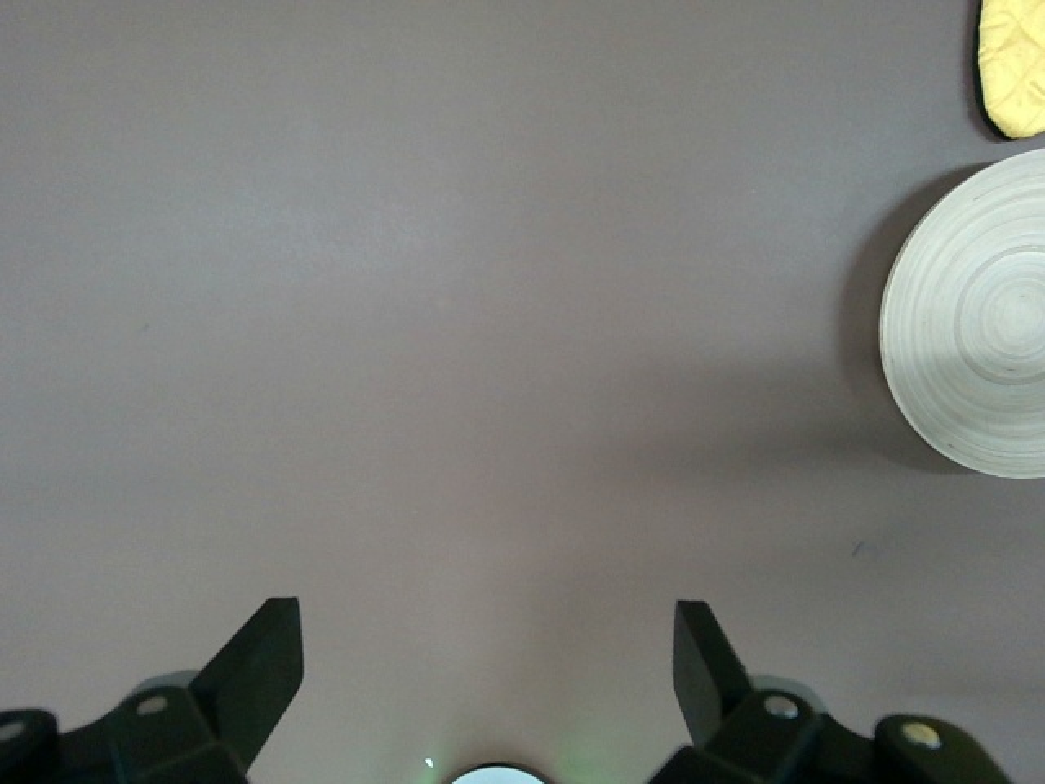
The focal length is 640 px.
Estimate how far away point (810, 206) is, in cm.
59.5
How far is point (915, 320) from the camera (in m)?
0.58
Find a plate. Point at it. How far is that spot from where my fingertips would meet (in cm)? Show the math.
Where the fingertips would meet: at (488, 638), depth ≈ 16.4 cm
Plate: at (964, 302), depth ≈ 59.0 cm
Forward = object depth - fingertip depth = 59.0 - 16.4 = 42.6 cm
Right of the fingertips ≈ 42.1 cm
Down from the fingertips ≈ -15.3 cm
Straight-line distance = √(forward² + right² + down²) = √(42.6² + 42.1² + (-15.3)²) = 61.8 cm
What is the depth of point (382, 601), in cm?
66.8
